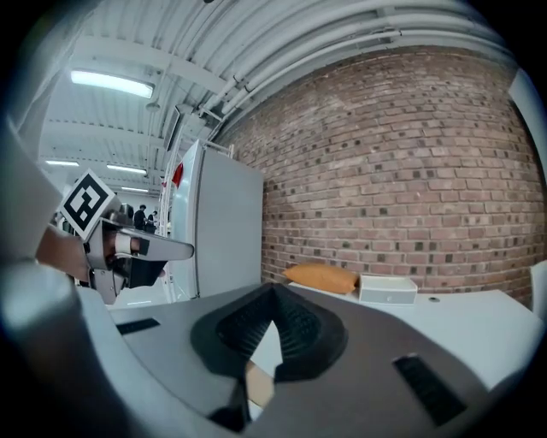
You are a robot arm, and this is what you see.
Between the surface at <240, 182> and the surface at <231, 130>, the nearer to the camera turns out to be the surface at <240, 182>.
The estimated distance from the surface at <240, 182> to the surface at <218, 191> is 7.1 inches.
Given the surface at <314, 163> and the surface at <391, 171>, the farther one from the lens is the surface at <314, 163>.
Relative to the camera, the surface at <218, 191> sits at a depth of 27.1 inches.
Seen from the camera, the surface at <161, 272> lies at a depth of 6.0 inches.
